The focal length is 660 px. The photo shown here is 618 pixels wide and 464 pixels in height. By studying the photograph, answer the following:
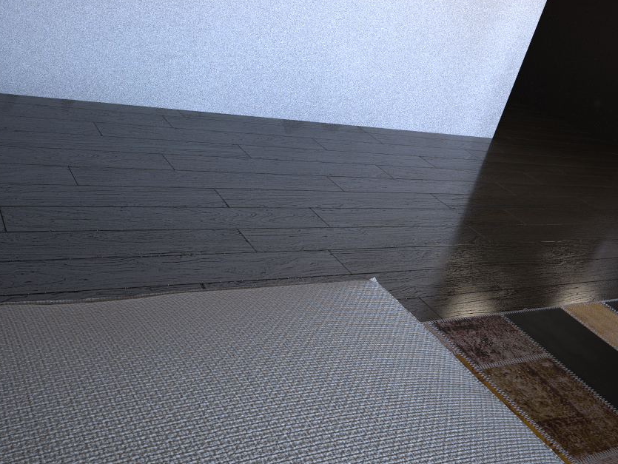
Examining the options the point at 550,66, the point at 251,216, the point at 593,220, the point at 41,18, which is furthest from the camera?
the point at 550,66

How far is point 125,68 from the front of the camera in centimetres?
287

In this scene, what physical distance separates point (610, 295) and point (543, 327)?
55 centimetres

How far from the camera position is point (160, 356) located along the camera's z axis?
0.84 m

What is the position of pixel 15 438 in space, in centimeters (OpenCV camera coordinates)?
(-30, 21, 66)

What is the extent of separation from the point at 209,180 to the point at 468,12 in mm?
2033

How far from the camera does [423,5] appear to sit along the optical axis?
11.4ft

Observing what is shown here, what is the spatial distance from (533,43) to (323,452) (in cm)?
572

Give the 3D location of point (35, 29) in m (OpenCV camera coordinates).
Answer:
(-1.09, -0.81, 2.62)

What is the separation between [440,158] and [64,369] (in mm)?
2932

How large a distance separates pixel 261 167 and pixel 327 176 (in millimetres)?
294

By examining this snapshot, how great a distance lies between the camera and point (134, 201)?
2107mm

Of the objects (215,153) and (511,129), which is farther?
(511,129)

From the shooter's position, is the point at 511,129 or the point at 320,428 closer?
the point at 320,428

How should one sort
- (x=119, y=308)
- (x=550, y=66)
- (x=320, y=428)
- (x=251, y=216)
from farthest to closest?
1. (x=550, y=66)
2. (x=251, y=216)
3. (x=119, y=308)
4. (x=320, y=428)

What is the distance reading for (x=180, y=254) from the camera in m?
1.88

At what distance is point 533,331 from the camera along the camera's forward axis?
2.00 meters

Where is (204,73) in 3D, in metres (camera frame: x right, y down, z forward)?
(-0.49, -0.74, 3.06)

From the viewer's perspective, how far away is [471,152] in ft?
12.3

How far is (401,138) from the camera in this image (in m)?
3.65

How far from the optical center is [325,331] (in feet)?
3.32

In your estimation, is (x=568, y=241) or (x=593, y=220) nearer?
(x=568, y=241)

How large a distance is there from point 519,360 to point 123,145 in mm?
1616
